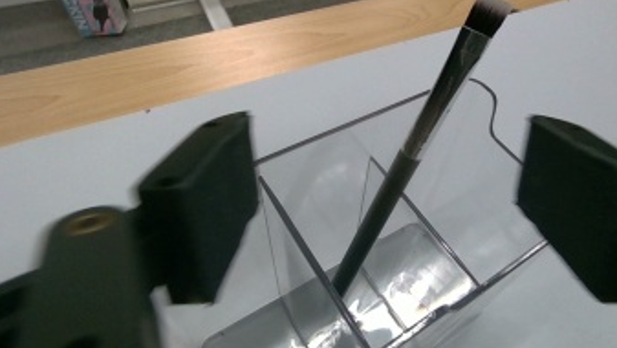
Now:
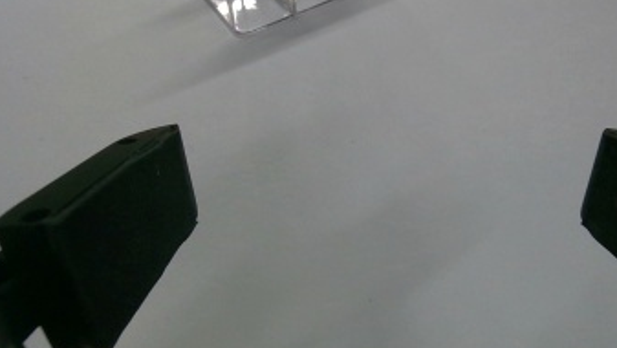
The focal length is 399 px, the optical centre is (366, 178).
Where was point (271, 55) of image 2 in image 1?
out of view
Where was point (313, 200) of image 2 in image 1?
out of view
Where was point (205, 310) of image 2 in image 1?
out of view
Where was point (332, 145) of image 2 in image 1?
out of view
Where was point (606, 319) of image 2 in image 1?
out of view
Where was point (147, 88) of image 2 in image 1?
out of view
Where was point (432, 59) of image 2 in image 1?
out of view
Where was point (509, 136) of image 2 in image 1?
out of view
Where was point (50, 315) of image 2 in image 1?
on the gripper
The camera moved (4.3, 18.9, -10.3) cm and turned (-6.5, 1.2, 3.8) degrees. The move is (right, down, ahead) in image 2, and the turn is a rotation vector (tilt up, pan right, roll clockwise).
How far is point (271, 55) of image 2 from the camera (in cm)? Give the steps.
In image 1: out of view, so can't triangulate
Estimated depth ~ 25.4 cm
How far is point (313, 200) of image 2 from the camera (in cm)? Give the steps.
In image 1: out of view, so can't triangulate
Estimated depth ~ 20.2 cm
